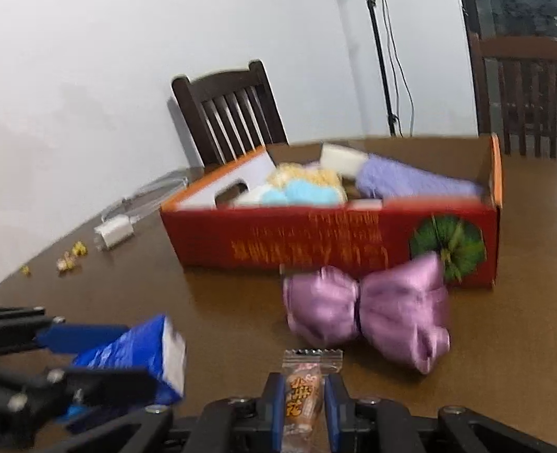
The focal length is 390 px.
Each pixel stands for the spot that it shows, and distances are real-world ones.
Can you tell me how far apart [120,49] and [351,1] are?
134.3 cm

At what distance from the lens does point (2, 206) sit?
0.62 meters

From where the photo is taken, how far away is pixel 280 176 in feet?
1.48

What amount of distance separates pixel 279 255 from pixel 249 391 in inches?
5.55

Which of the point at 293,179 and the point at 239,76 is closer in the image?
the point at 293,179

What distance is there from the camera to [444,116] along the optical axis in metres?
1.76

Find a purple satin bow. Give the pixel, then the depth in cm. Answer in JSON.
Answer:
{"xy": [366, 317], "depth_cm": 22.5}

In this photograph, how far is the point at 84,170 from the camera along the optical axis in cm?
77.9

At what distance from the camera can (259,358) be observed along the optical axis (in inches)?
10.23

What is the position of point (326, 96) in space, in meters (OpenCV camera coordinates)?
(0.208, -0.595, 1.683)

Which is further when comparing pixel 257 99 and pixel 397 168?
pixel 257 99

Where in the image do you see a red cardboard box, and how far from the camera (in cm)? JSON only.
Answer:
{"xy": [335, 241], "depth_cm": 31.0}

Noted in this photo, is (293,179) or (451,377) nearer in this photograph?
(451,377)

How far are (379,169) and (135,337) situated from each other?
0.33 m

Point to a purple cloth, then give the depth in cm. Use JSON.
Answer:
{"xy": [413, 181], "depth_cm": 41.6}

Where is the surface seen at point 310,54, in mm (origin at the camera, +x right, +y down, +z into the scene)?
(122, -745, 1553)

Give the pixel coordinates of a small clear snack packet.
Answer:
(302,405)

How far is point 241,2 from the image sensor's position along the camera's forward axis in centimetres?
117.3

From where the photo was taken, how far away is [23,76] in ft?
2.06

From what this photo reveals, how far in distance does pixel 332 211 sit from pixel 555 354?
0.19m

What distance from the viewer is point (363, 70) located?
1.86 m
